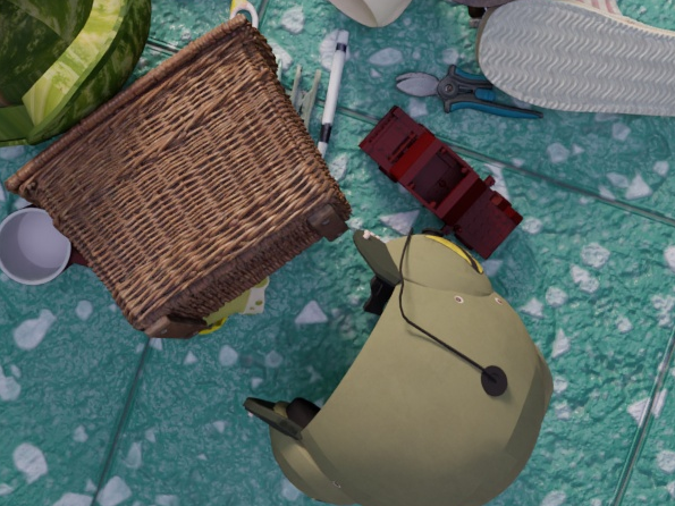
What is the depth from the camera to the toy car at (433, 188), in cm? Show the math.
Opposite edges: (378, 122), (507, 238)
Actual span parallel to the image plane: about 16.9 cm
Apparent span = sqrt((507 - 378)^2 + (238 - 122)^2) = 173 px
Focal length: about 1040 px
Distance = focal length * actual span / apparent span = 1040 * 16.9 / 173 = 101.6 cm
